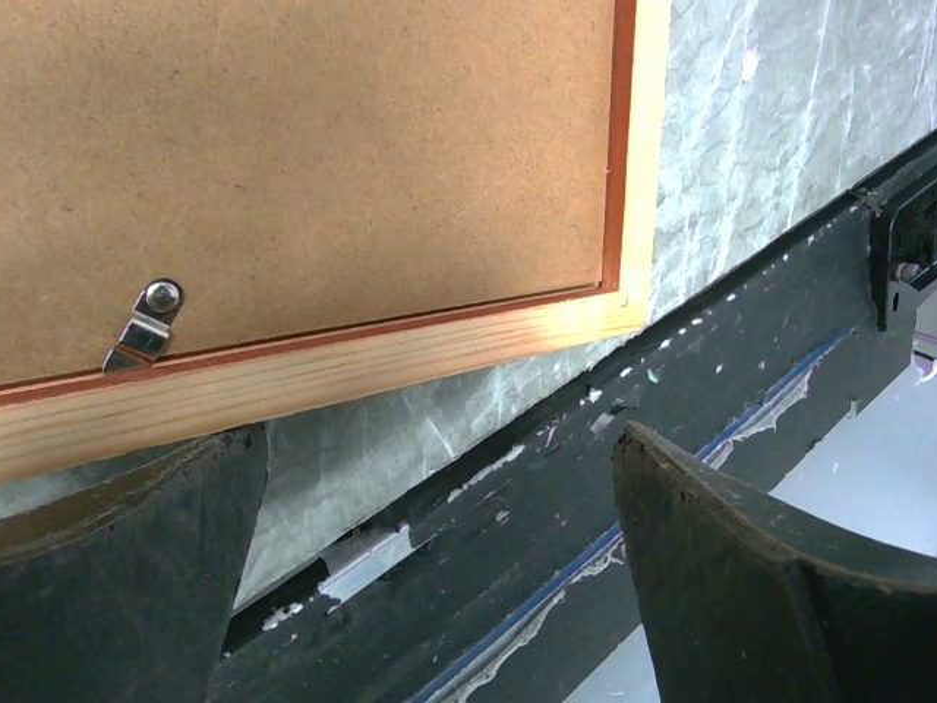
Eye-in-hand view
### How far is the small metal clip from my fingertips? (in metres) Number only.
0.066

